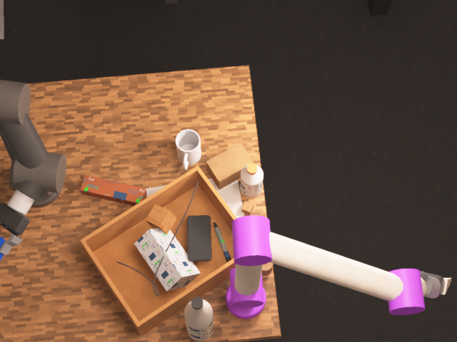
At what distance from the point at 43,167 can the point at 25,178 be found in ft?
0.188

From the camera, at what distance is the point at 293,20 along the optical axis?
3988 millimetres

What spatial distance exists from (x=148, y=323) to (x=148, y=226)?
0.320 metres

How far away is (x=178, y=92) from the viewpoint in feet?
9.376

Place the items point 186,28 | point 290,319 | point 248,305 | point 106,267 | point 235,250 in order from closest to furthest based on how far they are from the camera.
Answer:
point 235,250 → point 248,305 → point 106,267 → point 290,319 → point 186,28

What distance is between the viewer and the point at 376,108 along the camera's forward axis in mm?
3826

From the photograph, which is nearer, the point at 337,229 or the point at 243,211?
the point at 243,211

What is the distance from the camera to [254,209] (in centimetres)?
271.2

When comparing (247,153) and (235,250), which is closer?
(235,250)

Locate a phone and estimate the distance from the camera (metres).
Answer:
(199, 238), 2.620 metres

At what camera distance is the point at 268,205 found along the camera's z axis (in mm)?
3660

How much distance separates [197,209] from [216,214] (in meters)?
0.058

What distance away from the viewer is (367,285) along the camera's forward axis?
7.094 ft

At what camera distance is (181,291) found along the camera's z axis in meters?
2.611

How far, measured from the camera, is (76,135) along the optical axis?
2.801m

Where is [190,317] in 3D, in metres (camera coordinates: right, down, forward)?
(-0.100, 0.384, 2.373)

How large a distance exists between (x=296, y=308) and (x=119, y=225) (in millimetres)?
1125

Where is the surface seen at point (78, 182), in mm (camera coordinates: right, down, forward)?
(-452, 36, 2742)
